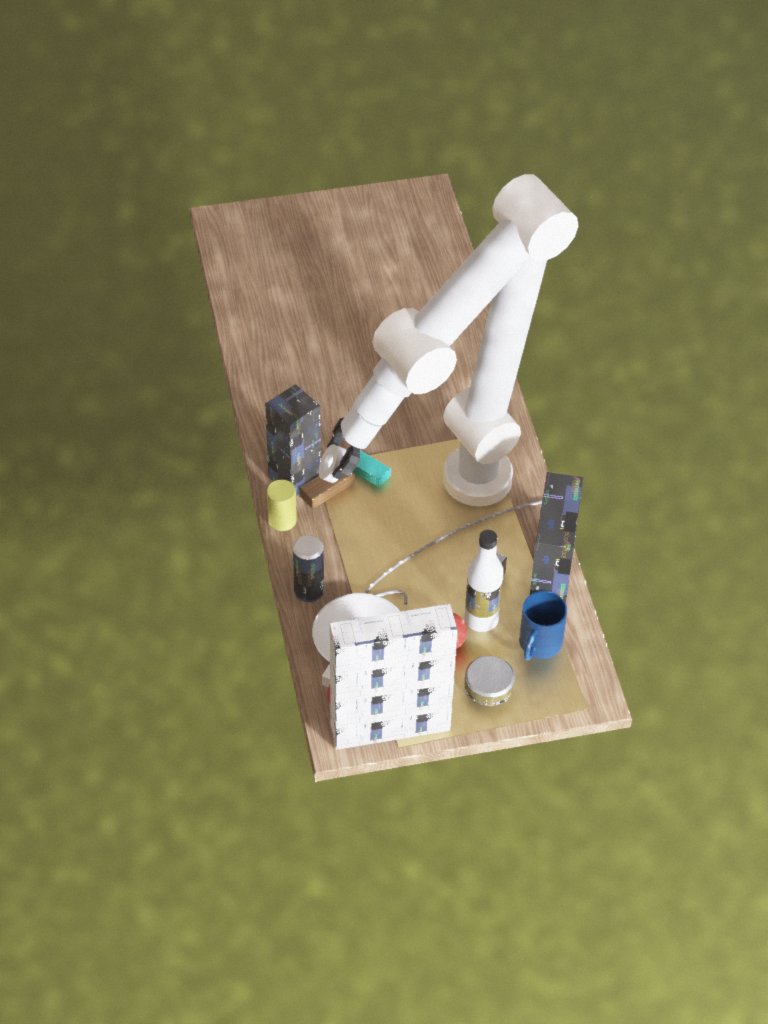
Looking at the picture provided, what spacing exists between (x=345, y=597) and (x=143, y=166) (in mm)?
2356

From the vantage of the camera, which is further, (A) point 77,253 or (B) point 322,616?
(A) point 77,253

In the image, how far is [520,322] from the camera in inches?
139.96

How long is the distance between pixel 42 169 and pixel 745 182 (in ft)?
6.231

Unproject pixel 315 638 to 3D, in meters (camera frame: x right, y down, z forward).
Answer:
(-0.118, 0.218, 3.641)

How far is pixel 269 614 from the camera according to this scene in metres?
4.776

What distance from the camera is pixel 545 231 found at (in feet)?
11.112

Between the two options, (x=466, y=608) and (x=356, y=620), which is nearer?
(x=356, y=620)

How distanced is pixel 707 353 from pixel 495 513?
1.631 metres

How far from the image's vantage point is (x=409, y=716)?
349.5 centimetres

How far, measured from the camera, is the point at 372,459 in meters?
3.899

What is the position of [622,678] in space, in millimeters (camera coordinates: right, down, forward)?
(529, 369, 4680)

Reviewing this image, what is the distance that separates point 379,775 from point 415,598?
2.919ft

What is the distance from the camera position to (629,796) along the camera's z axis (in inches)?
176.77

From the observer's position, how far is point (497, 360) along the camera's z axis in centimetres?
361.5

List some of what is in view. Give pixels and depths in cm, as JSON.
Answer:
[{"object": "block", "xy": [324, 489], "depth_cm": 384.4}, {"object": "box", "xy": [556, 534], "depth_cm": 354.5}]

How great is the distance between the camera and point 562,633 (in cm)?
362.2
